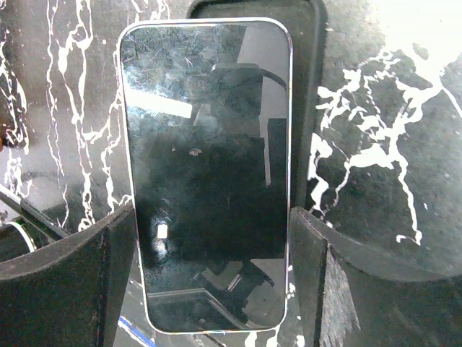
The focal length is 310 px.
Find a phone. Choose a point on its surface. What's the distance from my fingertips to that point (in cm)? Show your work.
Where the fingertips would meet: at (212, 213), depth ≈ 14.9 cm
Phone: at (206, 68), depth ≈ 12.8 cm
Forward = object depth - fingertip depth = 12.8 - 14.9 = -2.1 cm
Right of the fingertips ≈ -0.1 cm
Down from the fingertips ≈ -6.2 cm
Straight-line distance = √(forward² + right² + down²) = √((-2.1)² + (-0.1)² + (-6.2)²) = 6.5 cm
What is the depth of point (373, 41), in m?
0.136
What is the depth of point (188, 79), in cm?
12.9
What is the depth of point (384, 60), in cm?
13.6
